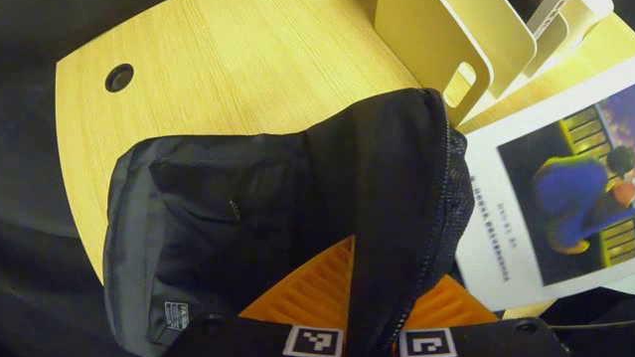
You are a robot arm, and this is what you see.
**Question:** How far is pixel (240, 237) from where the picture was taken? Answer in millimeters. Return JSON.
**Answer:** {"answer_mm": 298}

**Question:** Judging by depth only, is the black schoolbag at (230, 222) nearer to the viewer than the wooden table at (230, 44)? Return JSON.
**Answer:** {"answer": true}

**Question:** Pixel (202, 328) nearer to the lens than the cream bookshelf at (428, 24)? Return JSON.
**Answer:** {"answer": true}

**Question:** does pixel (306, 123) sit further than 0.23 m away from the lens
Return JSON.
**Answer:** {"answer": true}

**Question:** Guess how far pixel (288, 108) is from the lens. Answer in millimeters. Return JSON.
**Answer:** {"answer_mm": 401}

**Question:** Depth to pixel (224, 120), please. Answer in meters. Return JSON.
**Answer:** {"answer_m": 0.400}

